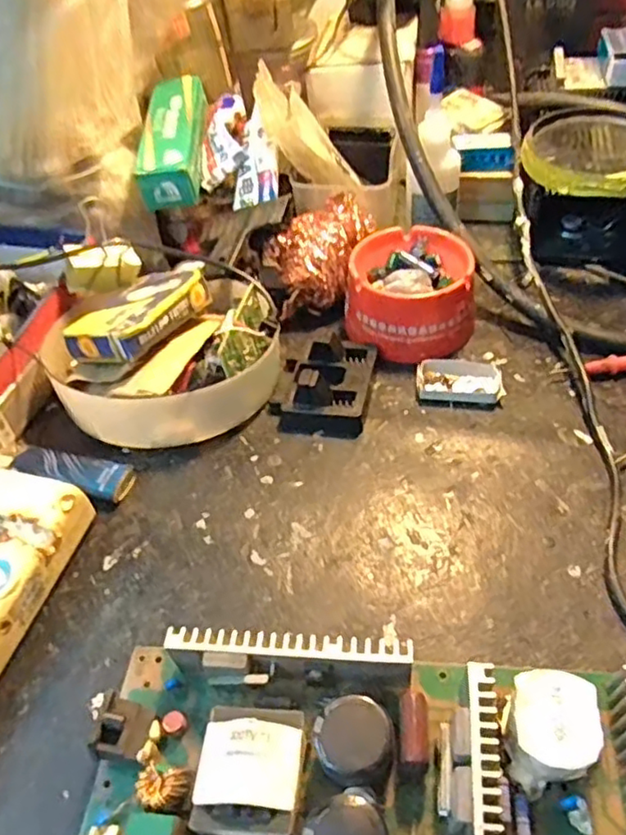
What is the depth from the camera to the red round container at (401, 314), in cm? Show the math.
Edge pixels: (412, 226), (411, 365)
True size parallel to the image plane ≈ 9.1 cm
Size in pixels = √((412 - 411)² + (365 - 226)²) = 139 px
Focal length ≈ 630 px
Depth = focal length · true size / size in pixels = 630 · 9.1 / 139 = 41.2 cm
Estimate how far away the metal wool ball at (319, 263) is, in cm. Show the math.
Edge pixels: (279, 277), (375, 228)
True size parallel to the image plane ≈ 7.3 cm
Size in pixels = √((375 - 279)² + (277 - 228)²) = 108 px
Depth = focal length · true size / size in pixels = 630 · 7.3 / 108 = 42.6 cm
